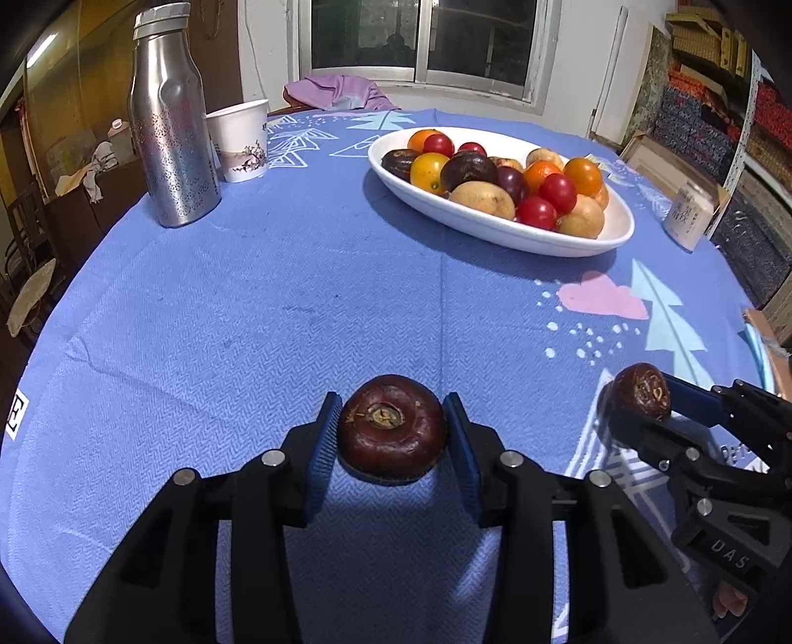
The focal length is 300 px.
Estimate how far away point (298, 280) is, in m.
0.176
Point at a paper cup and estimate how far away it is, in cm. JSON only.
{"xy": [237, 128], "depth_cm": 22.5}
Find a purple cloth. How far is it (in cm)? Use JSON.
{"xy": [325, 92], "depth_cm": 82.6}
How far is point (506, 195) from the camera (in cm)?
17.2
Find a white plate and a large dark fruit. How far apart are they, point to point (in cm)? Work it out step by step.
White plate: at (493, 229), depth ≈ 16.6 cm
Large dark fruit: at (391, 425), depth ≈ 10.4 cm
Difference across the image ≈ 11.1 cm
Depth difference = 16.6 - 10.4 = 6.2 cm
Straight-line distance = √(difference across the image² + depth difference²) = √(11.1² + 6.2²) = 12.7 cm
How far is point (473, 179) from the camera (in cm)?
18.2
